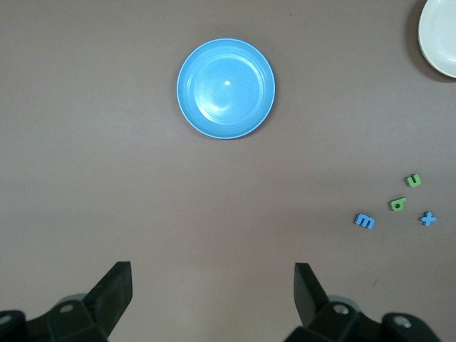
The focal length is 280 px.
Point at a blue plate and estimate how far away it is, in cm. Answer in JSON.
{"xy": [226, 88], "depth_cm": 57.3}
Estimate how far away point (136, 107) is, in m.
0.591
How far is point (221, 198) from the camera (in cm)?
60.2
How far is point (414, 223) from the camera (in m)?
0.593
